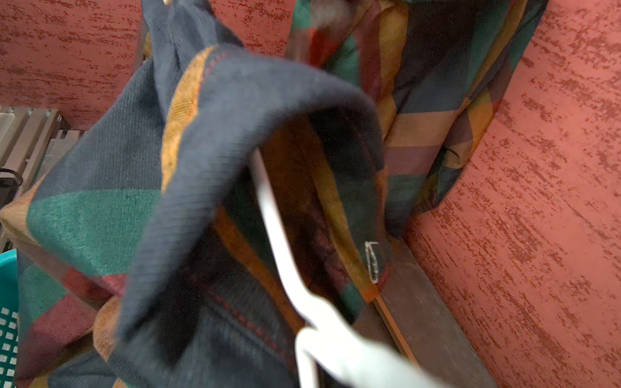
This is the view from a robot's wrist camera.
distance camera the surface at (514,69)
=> Somewhere near 41.5 cm.
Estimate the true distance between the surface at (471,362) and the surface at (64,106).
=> It comes to 97.7 cm.
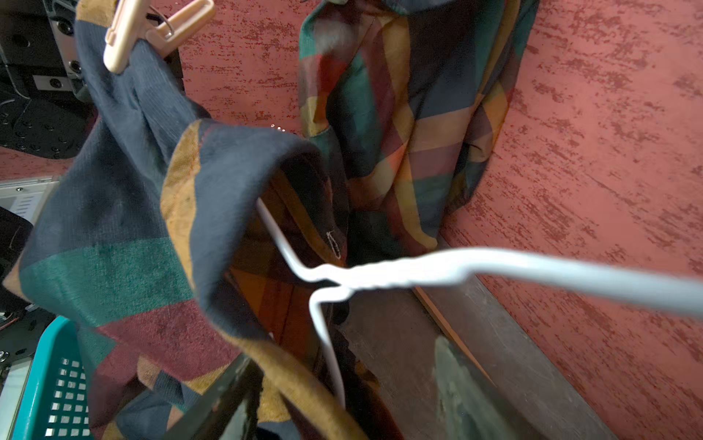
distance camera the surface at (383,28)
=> Somewhere near 26.2 cm.
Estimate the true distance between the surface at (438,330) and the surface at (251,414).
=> It comes to 44.9 cm.
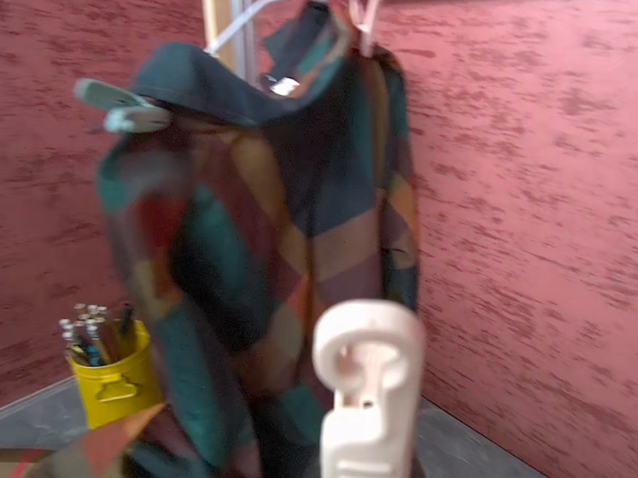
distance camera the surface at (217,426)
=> Somewhere near 28.2 cm.
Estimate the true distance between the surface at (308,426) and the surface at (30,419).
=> It comes to 41.0 cm.
